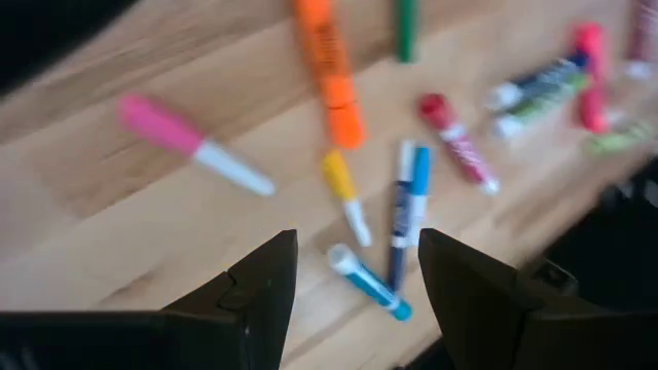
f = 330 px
The tool-frame vertical offset from the gripper line to the pink marker at x=190, y=144 comes out to 2.0 cm up.
The gap from the gripper tips to the orange marker at x=329, y=71 is around 10.9 cm.
In the wrist camera view, aligning the jaws with the blue marker at x=371, y=283 takes a move of 2.1 cm to the right and 10.2 cm down.
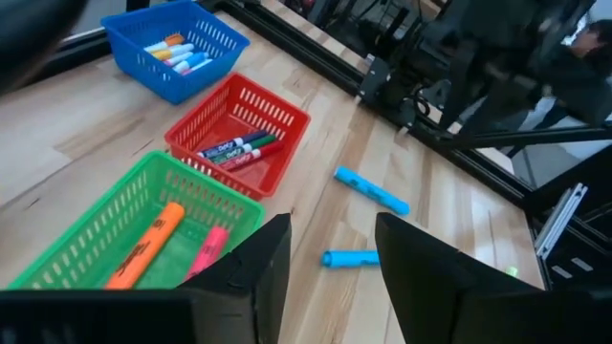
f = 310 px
The tool-frame vertical offset from the gripper line to the orange marker at x=145, y=246 comes out to 8.5 cm down.
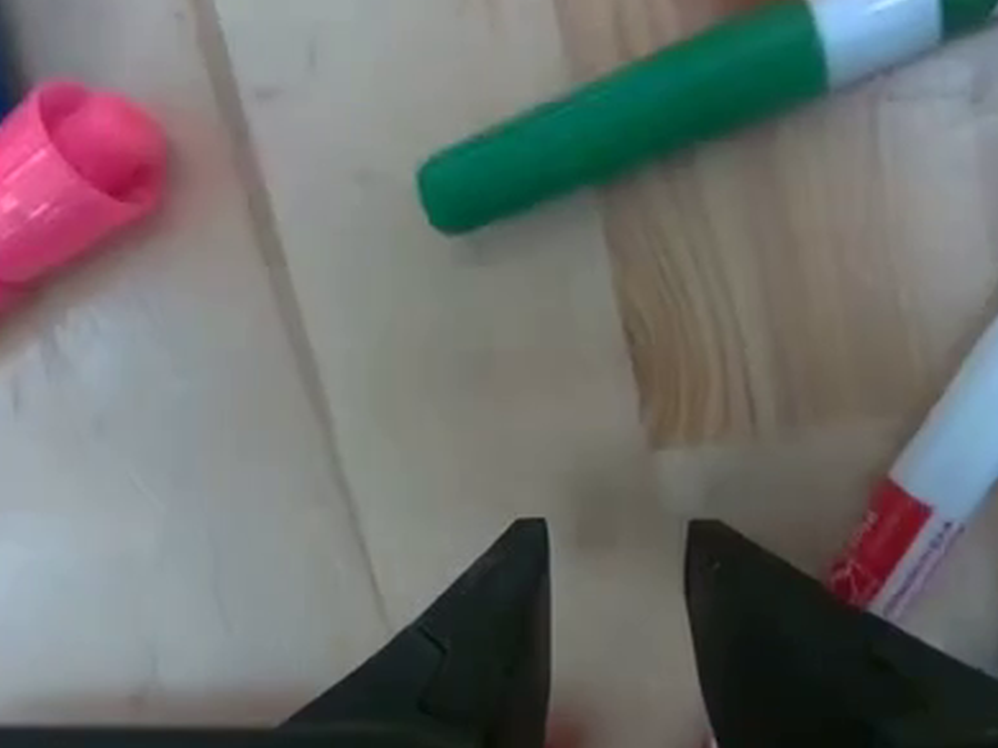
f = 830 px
The tool-frame vertical offset from the gripper line to the red-and-white marker at x=945, y=452 comes out to 1.5 cm up.
